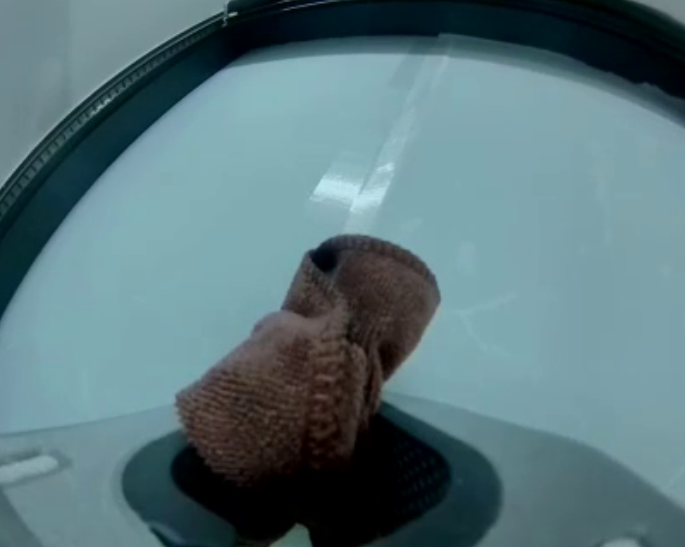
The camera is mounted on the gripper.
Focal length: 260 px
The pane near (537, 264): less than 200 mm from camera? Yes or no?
Yes.
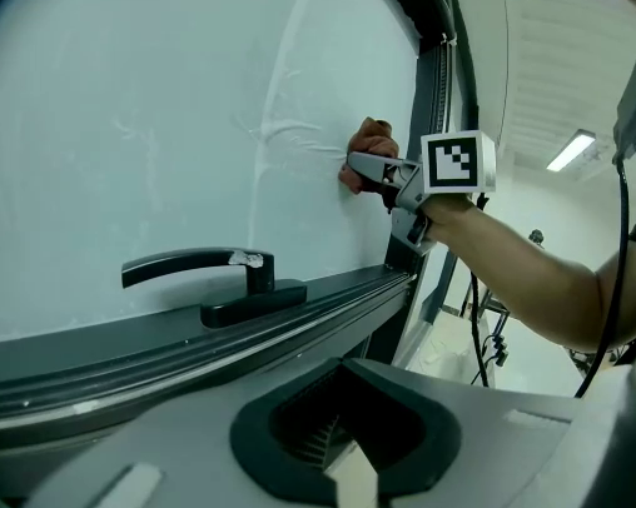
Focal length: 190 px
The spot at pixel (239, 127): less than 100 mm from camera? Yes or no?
No.
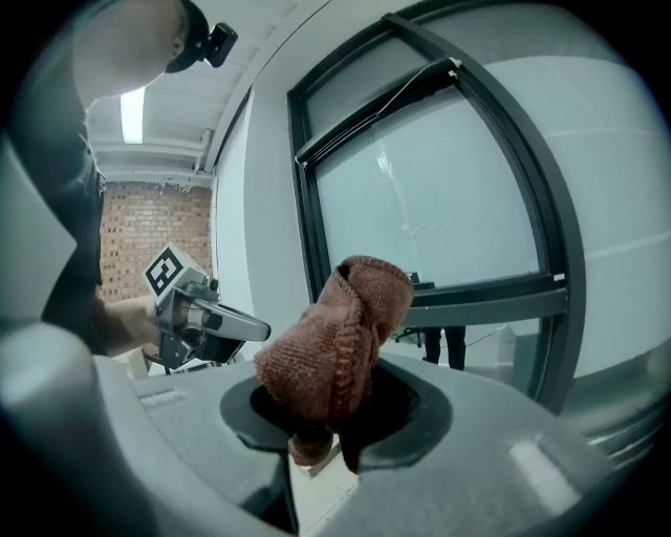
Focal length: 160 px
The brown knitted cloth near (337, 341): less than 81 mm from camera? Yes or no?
Yes.
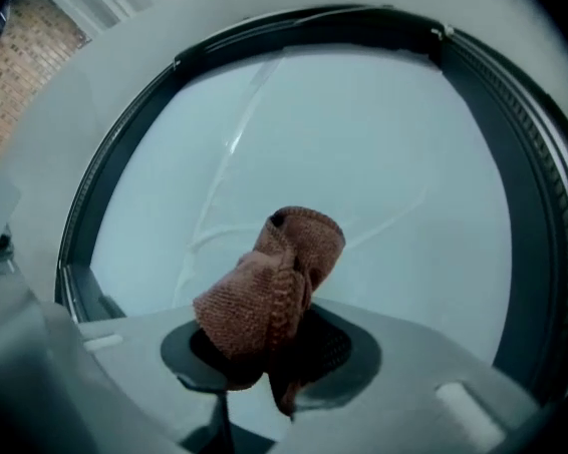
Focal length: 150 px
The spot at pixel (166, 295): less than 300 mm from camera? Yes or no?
Yes.
